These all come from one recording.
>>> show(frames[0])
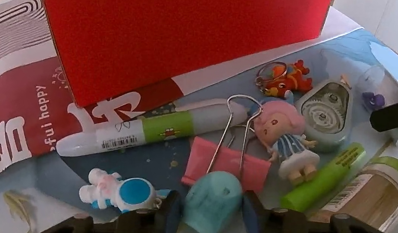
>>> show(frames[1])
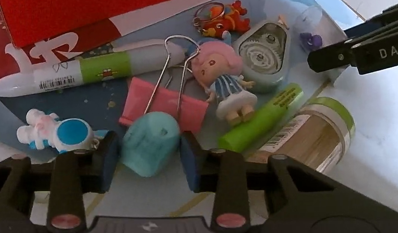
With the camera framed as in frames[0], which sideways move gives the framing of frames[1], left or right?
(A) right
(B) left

A

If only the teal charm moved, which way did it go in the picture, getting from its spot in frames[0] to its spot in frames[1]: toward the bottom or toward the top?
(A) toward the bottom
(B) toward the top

B

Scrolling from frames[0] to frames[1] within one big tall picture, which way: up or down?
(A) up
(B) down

B

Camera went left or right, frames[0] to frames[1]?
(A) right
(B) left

A

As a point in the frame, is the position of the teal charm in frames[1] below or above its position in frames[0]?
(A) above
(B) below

A

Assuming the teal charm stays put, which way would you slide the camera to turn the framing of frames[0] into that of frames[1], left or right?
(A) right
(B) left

A

